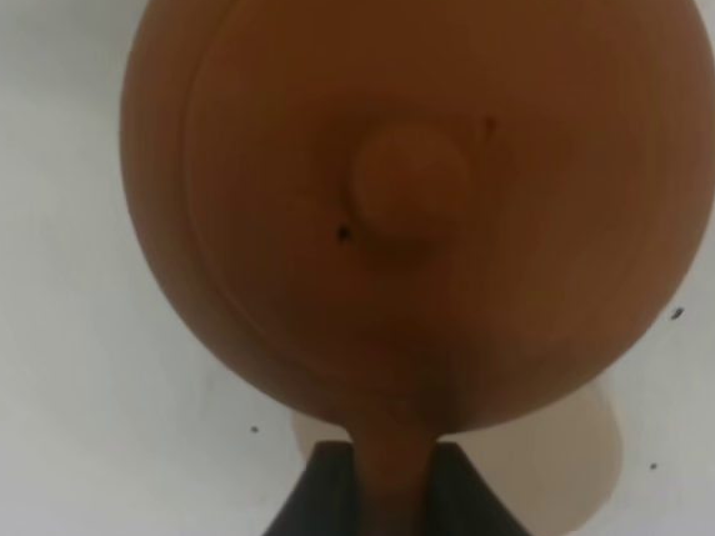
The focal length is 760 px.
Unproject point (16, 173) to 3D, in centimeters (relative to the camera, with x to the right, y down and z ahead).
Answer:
(-9.6, -2.7, 21.7)

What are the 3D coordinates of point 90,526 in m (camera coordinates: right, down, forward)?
(-0.095, 0.092, 0.274)

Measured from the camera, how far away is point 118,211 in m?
0.22

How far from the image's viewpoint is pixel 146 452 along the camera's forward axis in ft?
0.85

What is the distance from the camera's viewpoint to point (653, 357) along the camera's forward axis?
221 mm

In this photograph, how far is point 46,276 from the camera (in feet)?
0.77

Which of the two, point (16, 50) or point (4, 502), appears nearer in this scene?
point (16, 50)

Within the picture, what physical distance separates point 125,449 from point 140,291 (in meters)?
0.06

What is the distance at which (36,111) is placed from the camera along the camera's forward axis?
20.8cm

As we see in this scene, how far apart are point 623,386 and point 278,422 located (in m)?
0.11

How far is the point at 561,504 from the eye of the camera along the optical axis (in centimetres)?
25.4

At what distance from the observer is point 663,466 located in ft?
0.80

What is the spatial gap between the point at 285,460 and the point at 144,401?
0.165 ft

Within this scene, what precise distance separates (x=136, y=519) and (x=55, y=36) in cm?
16.4

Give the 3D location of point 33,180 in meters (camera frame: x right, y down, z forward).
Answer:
(-0.092, -0.025, 0.218)

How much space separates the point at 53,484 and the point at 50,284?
8.0cm

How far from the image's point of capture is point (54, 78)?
203 millimetres

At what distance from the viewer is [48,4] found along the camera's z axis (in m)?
0.20

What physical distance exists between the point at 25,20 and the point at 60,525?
177 millimetres
